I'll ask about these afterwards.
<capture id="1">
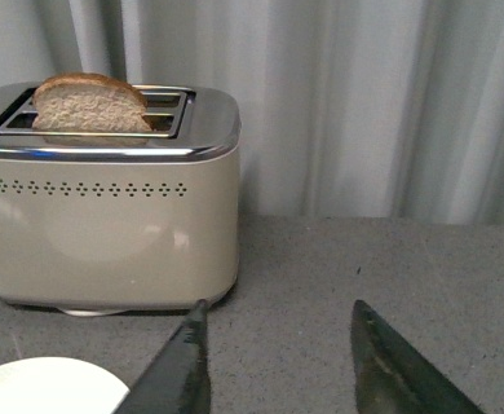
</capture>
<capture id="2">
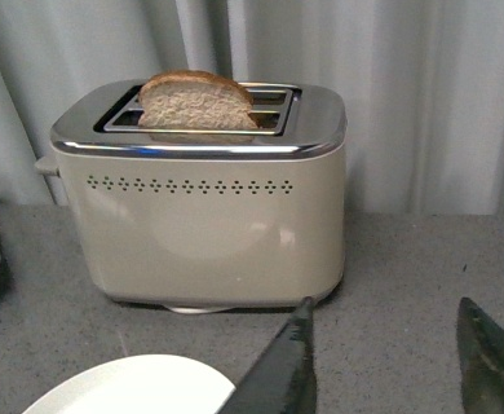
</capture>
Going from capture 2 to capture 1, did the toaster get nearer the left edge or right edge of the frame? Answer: left edge
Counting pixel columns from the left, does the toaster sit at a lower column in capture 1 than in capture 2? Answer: yes
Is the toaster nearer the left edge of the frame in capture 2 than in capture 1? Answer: no
